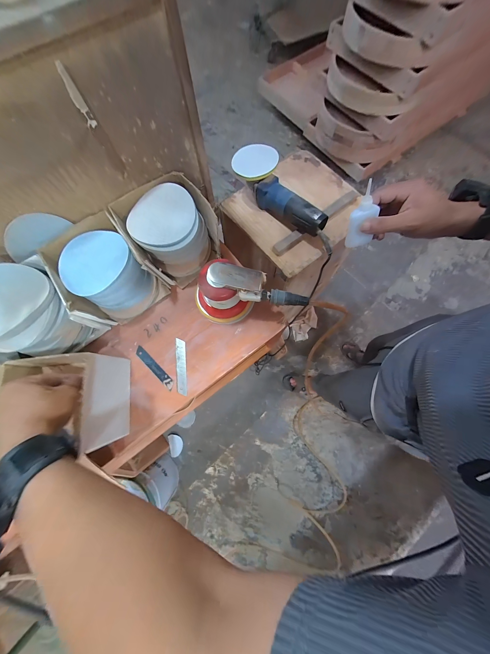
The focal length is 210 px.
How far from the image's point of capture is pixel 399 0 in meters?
1.038

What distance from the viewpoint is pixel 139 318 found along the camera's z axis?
415 mm

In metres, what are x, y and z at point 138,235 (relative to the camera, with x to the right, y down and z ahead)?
(-0.174, -0.149, 0.347)

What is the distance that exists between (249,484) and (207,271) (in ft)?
4.095

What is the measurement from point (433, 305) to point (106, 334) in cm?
184.5

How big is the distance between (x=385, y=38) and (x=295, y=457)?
7.323 feet

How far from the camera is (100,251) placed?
0.362 meters

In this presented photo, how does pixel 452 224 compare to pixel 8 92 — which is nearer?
pixel 8 92

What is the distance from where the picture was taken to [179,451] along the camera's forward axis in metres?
1.188

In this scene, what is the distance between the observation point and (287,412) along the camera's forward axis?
1.238m

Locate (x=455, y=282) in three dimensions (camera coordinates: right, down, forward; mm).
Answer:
(1418, -300, 1429)

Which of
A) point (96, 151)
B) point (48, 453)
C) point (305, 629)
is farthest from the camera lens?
point (96, 151)

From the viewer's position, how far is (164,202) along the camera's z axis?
36.7 centimetres

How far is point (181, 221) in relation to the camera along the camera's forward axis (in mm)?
360

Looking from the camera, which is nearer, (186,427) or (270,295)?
(270,295)

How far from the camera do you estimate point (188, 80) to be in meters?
0.316

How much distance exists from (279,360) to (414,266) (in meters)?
1.150

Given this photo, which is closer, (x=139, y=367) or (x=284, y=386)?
(x=139, y=367)

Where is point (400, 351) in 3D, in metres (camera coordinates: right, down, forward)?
(0.342, 0.055, 0.467)

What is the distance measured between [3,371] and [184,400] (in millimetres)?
253

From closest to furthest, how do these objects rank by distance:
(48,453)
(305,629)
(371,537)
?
1. (305,629)
2. (48,453)
3. (371,537)

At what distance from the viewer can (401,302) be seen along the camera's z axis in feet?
4.704

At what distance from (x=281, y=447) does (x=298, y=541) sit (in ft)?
1.391
